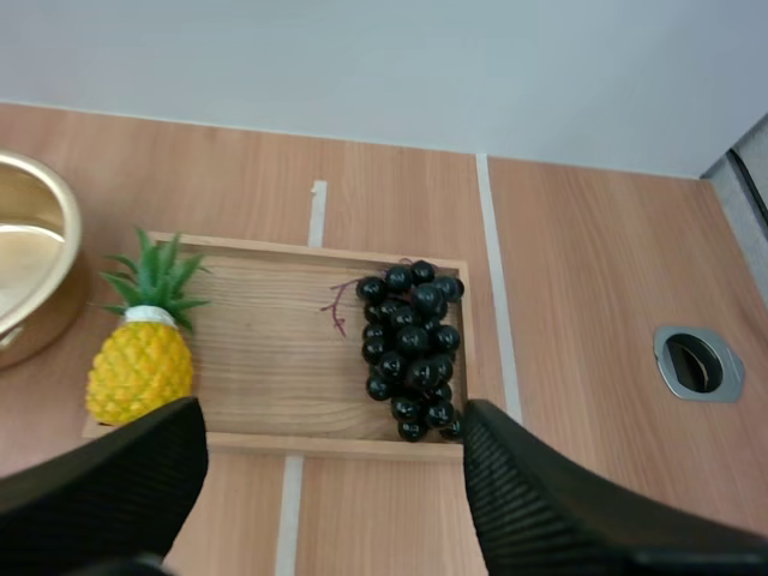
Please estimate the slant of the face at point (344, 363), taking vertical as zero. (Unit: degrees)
89 degrees

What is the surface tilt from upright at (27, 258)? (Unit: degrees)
79 degrees

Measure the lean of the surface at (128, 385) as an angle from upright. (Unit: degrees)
77 degrees

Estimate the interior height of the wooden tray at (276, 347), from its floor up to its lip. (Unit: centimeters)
1.6 centimeters

